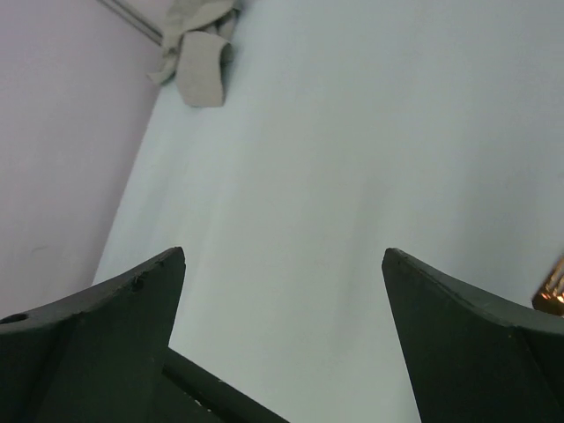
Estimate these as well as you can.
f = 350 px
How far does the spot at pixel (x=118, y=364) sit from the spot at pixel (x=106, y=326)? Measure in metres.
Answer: ~0.014 m
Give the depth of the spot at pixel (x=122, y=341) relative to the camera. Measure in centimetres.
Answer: ~9.2 cm
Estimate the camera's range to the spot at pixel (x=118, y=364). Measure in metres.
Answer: ~0.090 m
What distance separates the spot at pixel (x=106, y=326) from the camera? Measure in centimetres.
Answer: ~8.4 cm
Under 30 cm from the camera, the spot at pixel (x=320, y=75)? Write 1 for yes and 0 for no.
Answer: 0
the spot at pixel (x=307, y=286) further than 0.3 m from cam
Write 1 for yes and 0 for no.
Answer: 1
